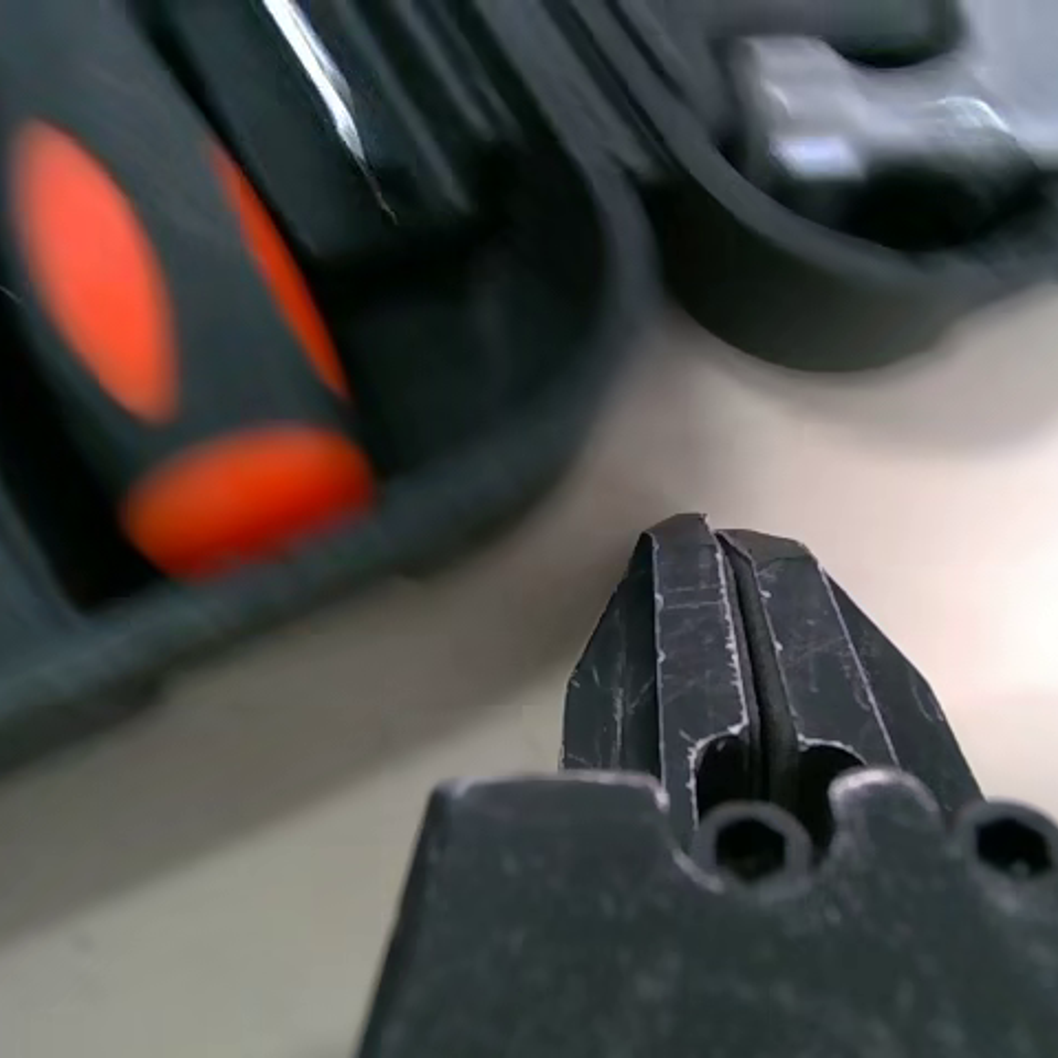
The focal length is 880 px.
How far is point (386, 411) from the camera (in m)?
0.10
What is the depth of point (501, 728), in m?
0.09
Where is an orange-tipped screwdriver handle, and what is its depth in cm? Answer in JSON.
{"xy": [155, 355], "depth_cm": 7.6}
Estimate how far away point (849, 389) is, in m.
0.12
